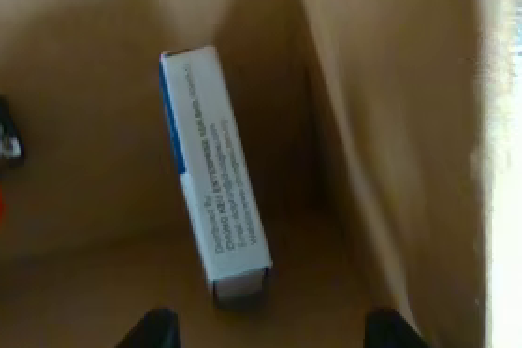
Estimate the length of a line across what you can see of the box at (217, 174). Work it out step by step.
Actual span ≈ 1.4 cm
Endpoints: (180, 184), (245, 167)
Apparent span = sqrt((245 - 180)^2 + (184 - 167)^2) = 67 px
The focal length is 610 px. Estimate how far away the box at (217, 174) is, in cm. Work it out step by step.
Depth = focal length * actual span / apparent span = 610 * 1.4 / 67 = 12.7 cm
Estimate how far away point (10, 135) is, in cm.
15.4
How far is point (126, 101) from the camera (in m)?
0.161
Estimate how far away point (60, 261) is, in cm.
16.9
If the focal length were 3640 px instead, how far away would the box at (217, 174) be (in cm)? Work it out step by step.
Depth = focal length * actual span / apparent span = 3640 * 1.4 / 67 = 76.1 cm
